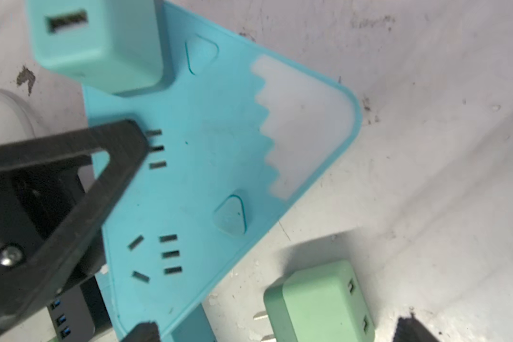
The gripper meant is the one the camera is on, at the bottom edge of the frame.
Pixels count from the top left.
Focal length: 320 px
How deep is the plug @ (93, 0) relative to the fingertips, in the gripper's pointing direction?
a: 1.2 centimeters
b: 3.9 centimeters
c: 2.2 centimeters
b
To get the tool pointing straight at the plug @ (93, 0), which way do I go and by how much?
a: right 5.0 centimeters, up 8.3 centimeters
b: right 5.0 centimeters, down 8.3 centimeters
c: left 5.0 centimeters, up 8.3 centimeters
d: left 5.0 centimeters, down 8.3 centimeters
c
